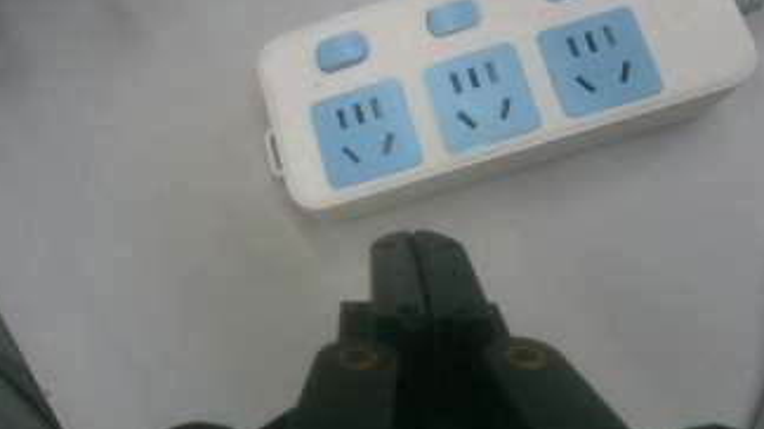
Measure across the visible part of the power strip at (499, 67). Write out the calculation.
Physical span ≈ 16.6 cm
Edge pixels: (272, 134), (732, 0)
Span in pixels = √((732 − 272)² + (134 − 0)²) = 479 px
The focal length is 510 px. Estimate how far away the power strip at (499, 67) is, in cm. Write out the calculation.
Depth = focal length × physical span / span in pixels = 510 × 16.6 / 479 = 17.7 cm
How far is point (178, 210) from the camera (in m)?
0.217
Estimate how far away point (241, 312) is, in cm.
20.8
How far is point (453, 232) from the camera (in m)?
0.202
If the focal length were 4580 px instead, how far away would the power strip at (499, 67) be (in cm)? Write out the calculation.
Depth = focal length × physical span / span in pixels = 4580 × 16.6 / 479 = 158.7 cm
